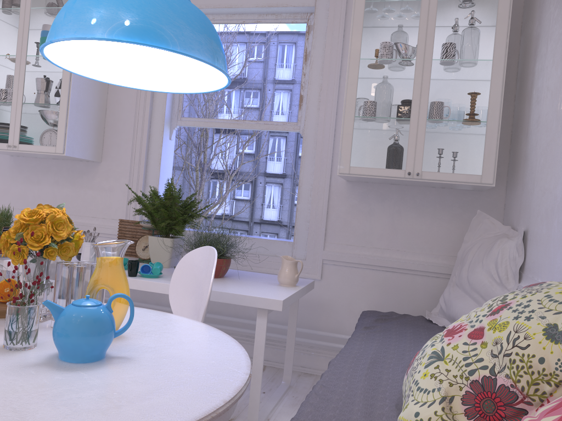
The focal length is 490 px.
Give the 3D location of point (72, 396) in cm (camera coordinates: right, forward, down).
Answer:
(-40, 93, 36)

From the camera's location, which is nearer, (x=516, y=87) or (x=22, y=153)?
(x=516, y=87)

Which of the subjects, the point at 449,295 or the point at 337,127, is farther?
the point at 337,127

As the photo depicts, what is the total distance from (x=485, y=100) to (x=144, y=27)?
1895 millimetres

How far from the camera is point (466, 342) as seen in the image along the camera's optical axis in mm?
1113

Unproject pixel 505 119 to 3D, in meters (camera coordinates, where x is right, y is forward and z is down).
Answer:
(1.32, 2.86, -0.53)

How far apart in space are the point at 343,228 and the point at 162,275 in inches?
46.7

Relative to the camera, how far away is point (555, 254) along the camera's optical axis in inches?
70.5

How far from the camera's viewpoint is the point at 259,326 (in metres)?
2.21

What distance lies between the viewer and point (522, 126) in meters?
2.59

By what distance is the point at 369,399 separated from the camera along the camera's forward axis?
4.71ft

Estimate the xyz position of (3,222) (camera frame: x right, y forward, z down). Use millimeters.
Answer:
(-1815, 3184, 77)

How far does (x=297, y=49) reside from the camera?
11.0ft

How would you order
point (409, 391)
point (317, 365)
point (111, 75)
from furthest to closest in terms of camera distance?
point (317, 365) → point (111, 75) → point (409, 391)

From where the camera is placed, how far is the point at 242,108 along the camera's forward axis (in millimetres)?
3445

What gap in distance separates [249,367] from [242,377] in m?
0.07

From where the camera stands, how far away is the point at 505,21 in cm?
251

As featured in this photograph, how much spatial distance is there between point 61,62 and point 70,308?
2.82 feet

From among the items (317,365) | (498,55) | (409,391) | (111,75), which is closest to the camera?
(409,391)

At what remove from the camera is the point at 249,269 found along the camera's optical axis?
3.24 metres

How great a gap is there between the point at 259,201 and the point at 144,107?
3398 mm

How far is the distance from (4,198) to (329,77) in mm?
2655
